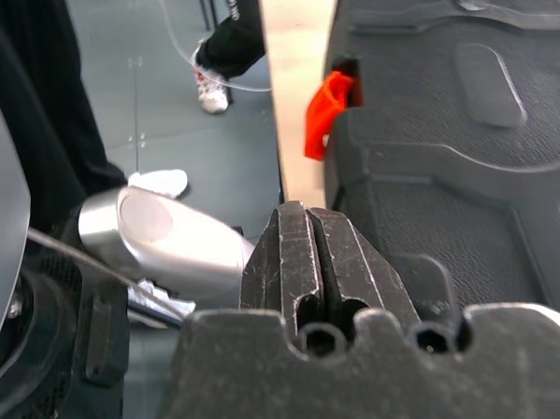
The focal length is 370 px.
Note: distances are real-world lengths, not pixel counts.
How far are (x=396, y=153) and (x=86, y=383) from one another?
0.255 m

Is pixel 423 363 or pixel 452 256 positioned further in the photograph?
pixel 452 256

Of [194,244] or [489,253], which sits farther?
[194,244]

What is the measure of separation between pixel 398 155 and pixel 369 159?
0.038 feet

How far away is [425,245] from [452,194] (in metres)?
0.023

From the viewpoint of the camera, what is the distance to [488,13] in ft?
0.603

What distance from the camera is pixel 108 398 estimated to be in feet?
0.906

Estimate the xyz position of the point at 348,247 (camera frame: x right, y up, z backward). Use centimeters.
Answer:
(1.3, -0.7, -7.3)

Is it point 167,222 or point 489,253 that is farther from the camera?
point 167,222

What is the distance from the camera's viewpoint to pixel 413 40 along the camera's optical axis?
0.173m

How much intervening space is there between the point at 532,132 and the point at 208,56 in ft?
3.345

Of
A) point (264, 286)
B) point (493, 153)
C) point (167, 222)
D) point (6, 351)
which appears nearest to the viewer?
point (264, 286)

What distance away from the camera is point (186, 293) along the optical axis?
1.305 ft

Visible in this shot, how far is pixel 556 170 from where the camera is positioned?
0.435ft

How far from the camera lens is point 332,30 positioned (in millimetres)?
192

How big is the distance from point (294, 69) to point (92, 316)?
238 mm

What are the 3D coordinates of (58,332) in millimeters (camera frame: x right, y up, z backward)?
(-145, -81, -243)

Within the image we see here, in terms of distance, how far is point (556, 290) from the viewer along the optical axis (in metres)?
0.109

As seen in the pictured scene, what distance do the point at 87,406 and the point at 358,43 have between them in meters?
0.288

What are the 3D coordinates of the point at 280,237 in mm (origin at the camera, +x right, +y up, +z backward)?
(0, -6, -76)

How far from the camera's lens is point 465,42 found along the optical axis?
172 mm

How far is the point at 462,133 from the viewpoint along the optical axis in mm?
143

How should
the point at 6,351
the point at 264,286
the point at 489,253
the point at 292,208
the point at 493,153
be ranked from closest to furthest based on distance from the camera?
1. the point at 264,286
2. the point at 292,208
3. the point at 489,253
4. the point at 493,153
5. the point at 6,351
